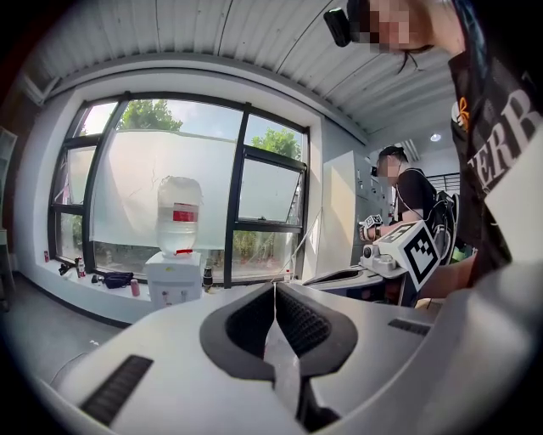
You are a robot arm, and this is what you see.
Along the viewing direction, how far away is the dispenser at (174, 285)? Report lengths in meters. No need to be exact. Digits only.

0.6

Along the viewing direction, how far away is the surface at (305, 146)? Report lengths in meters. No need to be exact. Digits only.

1.7

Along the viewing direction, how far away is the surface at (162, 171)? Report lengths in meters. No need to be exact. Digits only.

1.0

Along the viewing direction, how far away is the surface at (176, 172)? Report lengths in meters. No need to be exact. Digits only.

1.1

